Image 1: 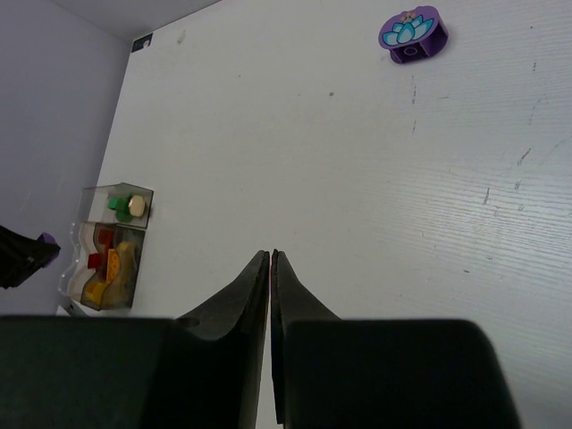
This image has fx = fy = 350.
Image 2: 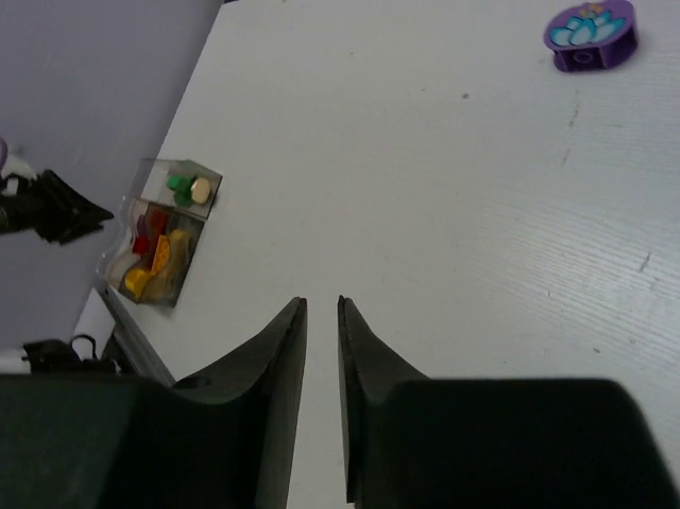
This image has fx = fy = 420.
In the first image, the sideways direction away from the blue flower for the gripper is left.
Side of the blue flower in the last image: right.
